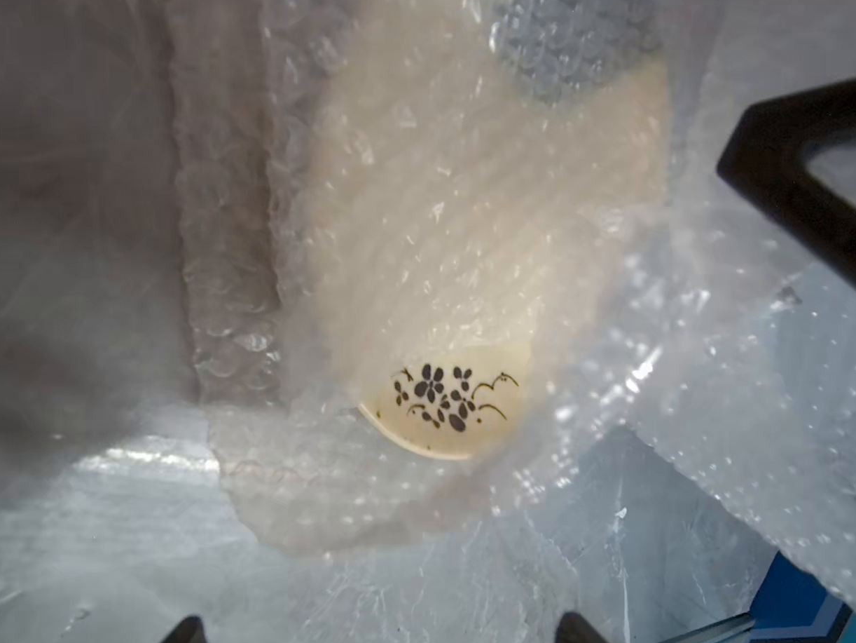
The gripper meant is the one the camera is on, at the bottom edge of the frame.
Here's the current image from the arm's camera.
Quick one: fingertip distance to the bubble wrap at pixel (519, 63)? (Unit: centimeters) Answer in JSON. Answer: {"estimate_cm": 15.7}
